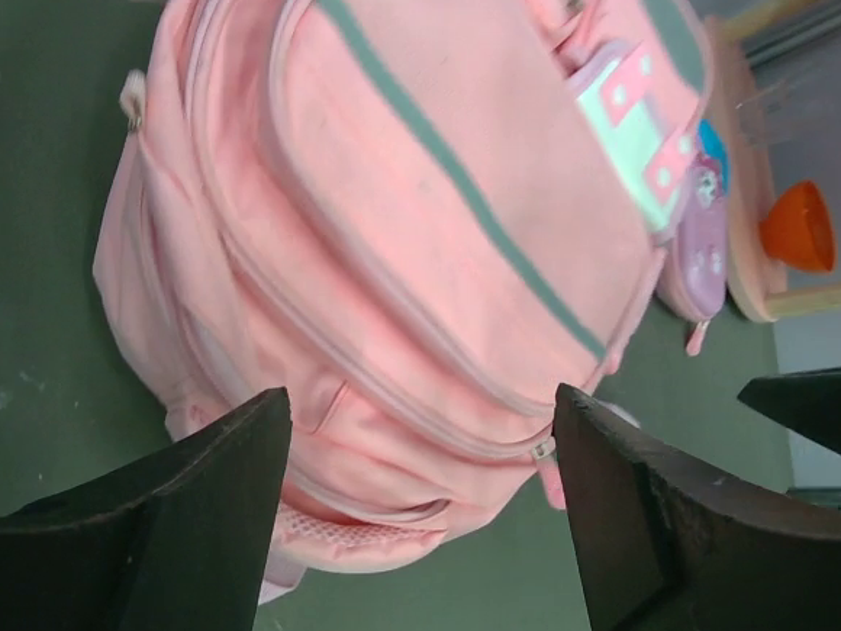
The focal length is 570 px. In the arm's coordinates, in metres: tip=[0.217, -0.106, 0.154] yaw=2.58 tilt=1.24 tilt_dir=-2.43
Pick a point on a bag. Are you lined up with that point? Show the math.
Bag: pixel (424, 198)
Where the gripper would land if lowered vertically: (218, 433)
Gap right in the picture ≈ 0.036 m
Gap up in the picture ≈ 0.088 m
Picture right, in the arm's axes = (cos(yaw), sin(yaw)) = (cos(2.58), sin(2.58)) = (-0.846, 0.533)
Picture up, in the arm's axes = (-sin(yaw), cos(yaw)) = (-0.533, -0.846)
Move = gap right × picture right + gap up × picture up = 0.036 × (-0.846, 0.533) + 0.088 × (-0.533, -0.846) = (-0.077, -0.055) m
New position = tip + move = (0.217, -0.106) + (-0.077, -0.055) = (0.140, -0.161) m
Length of the move = √((-0.077)² + (-0.055)²) = 0.095 m
Lined up (within 0.02 m)? 0.095 ≥ 0.02, so no
